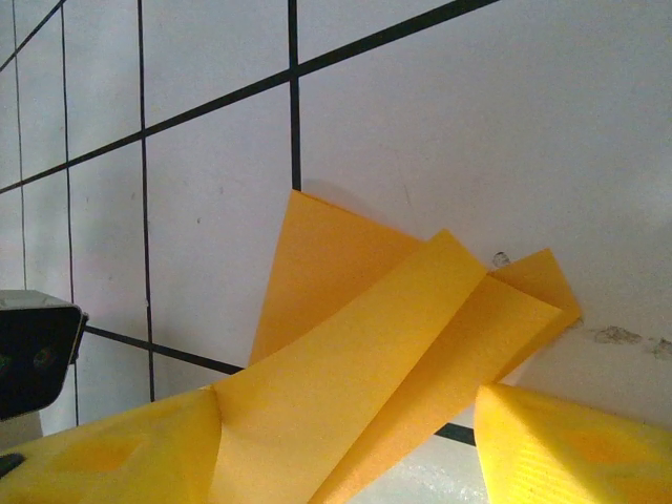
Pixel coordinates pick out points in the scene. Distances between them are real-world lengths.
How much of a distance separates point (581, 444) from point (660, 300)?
0.029m

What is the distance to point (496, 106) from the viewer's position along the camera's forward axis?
9.1 centimetres

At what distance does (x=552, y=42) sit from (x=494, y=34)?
0.51 inches

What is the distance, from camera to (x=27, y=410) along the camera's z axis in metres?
0.156

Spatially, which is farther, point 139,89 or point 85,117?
point 85,117

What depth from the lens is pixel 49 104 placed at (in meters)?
0.274

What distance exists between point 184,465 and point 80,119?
23.7cm

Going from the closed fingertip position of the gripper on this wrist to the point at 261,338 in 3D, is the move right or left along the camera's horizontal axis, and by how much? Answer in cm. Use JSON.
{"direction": "left", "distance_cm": 2.7}

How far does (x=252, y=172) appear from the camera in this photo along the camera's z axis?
5.65 inches

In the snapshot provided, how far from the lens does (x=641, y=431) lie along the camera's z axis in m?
0.067

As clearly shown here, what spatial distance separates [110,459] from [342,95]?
10.2 centimetres

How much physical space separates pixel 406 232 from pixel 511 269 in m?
0.027

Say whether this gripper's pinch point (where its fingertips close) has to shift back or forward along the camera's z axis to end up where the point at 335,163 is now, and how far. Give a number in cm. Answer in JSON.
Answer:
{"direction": "forward", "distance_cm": 2.7}

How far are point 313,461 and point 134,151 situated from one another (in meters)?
0.165

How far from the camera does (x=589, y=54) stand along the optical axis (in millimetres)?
79

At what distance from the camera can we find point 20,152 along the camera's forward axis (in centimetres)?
31.9

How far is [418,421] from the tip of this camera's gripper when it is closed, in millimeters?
21

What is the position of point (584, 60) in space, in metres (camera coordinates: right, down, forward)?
(0.048, -0.038, 0.080)

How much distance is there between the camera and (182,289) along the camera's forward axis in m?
0.175

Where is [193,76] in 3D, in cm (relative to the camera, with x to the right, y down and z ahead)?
(-5.7, -7.2, 16.4)

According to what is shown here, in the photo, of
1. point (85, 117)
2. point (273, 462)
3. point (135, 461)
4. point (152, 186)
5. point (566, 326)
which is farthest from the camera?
point (85, 117)

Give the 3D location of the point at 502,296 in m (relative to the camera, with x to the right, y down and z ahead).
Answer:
(0.036, 0.009, 0.089)

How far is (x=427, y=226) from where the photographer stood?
10.2cm

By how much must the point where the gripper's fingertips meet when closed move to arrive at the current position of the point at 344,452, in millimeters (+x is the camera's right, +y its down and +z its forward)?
(0, 15, 11)

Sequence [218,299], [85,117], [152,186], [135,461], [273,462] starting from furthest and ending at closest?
[85,117] > [152,186] > [218,299] > [273,462] > [135,461]

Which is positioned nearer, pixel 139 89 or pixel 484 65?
pixel 484 65

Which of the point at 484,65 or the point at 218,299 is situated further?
the point at 218,299
